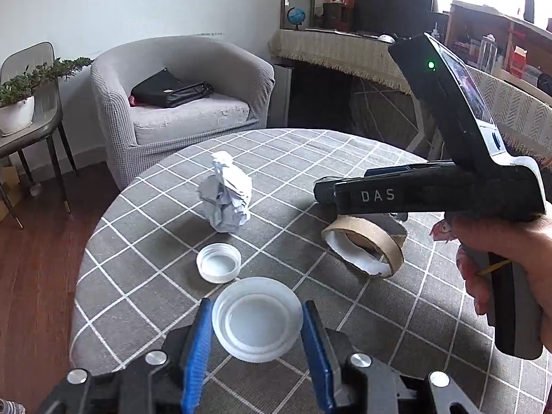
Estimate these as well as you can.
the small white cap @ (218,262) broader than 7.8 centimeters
no
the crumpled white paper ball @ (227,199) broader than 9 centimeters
no
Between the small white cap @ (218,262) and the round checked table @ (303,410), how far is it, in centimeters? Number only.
11.8
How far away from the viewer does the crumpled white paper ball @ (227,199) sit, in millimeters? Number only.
196
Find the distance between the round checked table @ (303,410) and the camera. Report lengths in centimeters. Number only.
12.4
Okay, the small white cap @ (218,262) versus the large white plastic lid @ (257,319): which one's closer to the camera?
large white plastic lid
